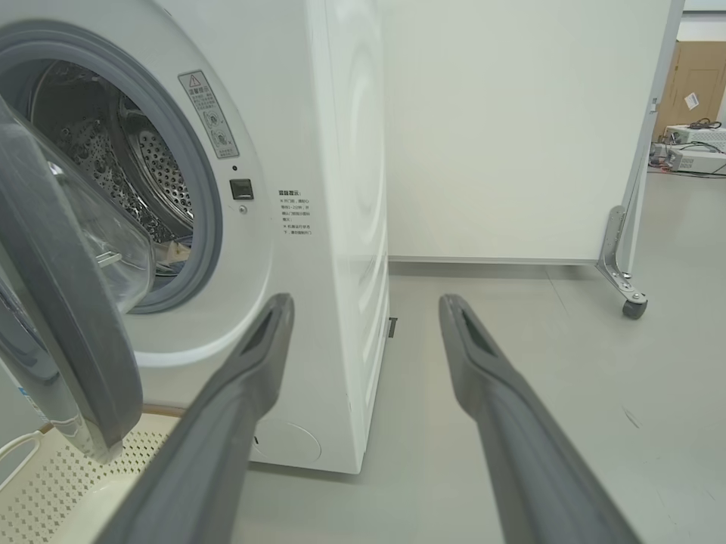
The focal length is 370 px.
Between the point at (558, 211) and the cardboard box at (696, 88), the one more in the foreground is the point at (558, 211).
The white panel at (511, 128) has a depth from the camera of ninety-five centimetres.
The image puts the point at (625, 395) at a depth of seventy centimetres.
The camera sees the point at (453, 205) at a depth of one hundred five centimetres.
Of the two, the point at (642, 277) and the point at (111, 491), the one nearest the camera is the point at (111, 491).
